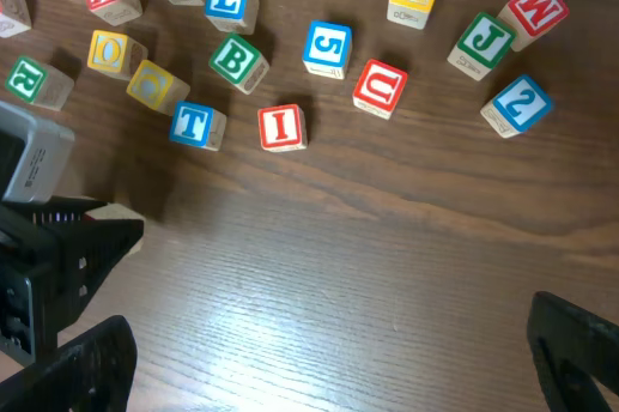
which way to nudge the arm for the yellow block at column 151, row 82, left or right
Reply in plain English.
Aligning the TCP with the yellow block at column 151, row 82 requires a shift to the left.

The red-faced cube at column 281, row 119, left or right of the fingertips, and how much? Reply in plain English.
Taken left-right from the claw, the red-faced cube at column 281, row 119 is located 27 mm to the left.

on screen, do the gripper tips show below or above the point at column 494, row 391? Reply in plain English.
In the image, the gripper tips are above the point at column 494, row 391.

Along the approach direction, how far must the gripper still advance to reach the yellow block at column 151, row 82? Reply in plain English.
Depth-wise, along the approach, the yellow block at column 151, row 82 lies in front of the fingers by 229 mm.

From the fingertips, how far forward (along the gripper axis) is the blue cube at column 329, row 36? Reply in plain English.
The approach-axis offset between the TCP and the blue cube at column 329, row 36 is 226 mm.

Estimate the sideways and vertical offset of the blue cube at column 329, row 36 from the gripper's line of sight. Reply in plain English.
For a straight-on approach to the blue cube at column 329, row 36, shift the end effector 8 mm to the right and 59 mm up.

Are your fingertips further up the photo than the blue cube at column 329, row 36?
No.

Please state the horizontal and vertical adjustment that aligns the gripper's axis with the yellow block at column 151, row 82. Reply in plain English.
To line the gripper up with the yellow block at column 151, row 82 in its own frame, it should move 127 mm to the left and 27 mm up.

